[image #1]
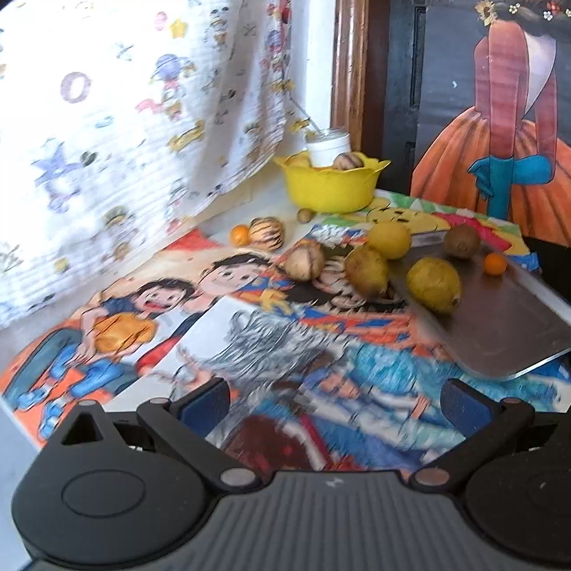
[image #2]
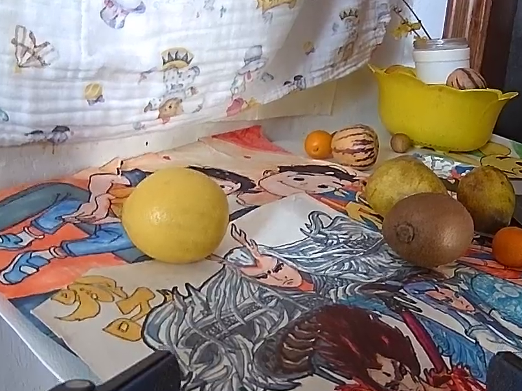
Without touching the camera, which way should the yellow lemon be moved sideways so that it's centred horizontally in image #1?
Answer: left
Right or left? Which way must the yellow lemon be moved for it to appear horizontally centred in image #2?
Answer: right
